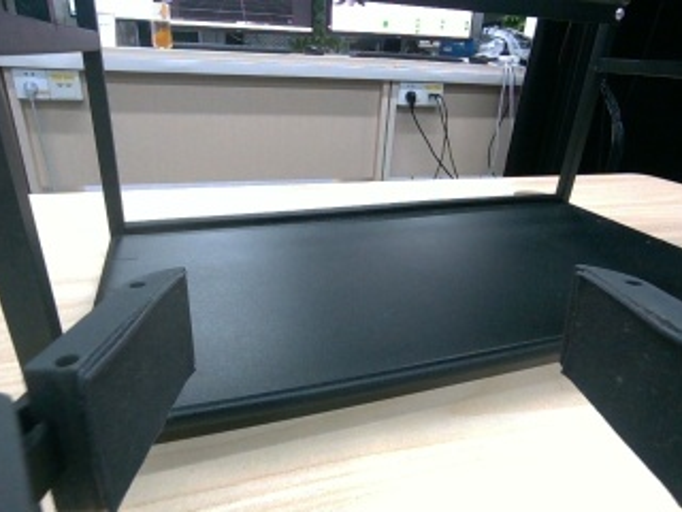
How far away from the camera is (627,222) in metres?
0.377

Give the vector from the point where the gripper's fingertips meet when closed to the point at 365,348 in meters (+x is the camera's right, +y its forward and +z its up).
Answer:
(0.000, 0.074, -0.030)

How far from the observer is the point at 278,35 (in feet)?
5.534

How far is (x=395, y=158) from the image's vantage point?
1.578 meters

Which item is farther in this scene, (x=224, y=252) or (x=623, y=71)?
(x=623, y=71)

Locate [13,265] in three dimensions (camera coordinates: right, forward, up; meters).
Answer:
(-0.098, 0.138, -0.003)

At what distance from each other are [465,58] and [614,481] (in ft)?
6.083

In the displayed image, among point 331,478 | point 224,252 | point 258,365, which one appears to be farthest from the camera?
point 224,252

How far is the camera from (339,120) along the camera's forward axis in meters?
1.472

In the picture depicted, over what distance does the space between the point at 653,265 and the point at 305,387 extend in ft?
0.754

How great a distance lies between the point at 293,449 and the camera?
15.4cm

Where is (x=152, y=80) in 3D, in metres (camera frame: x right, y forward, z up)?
(-0.525, 1.282, 0.489)

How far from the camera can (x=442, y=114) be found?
1554 mm

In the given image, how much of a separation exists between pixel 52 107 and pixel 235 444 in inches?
55.70

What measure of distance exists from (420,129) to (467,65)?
0.304m

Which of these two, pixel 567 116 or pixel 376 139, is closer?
pixel 567 116

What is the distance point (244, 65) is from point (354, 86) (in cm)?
34.4

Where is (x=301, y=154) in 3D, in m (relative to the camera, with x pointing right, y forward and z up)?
(-0.127, 1.486, 0.325)

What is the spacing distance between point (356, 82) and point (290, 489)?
143.5 cm

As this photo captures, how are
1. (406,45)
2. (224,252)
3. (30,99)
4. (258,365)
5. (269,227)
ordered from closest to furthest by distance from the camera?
(258,365), (224,252), (269,227), (30,99), (406,45)

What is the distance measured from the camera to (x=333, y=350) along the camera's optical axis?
18.5 cm

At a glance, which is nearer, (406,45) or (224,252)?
(224,252)

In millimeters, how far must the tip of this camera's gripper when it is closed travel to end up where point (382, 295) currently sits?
115

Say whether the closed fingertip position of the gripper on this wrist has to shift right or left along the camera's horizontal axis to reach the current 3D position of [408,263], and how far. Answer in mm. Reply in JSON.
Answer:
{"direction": "right", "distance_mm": 28}

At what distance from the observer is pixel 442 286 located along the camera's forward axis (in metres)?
0.238

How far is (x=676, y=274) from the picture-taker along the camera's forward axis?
264 millimetres

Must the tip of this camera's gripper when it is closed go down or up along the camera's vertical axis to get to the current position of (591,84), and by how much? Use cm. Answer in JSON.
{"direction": "up", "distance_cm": 13.3}
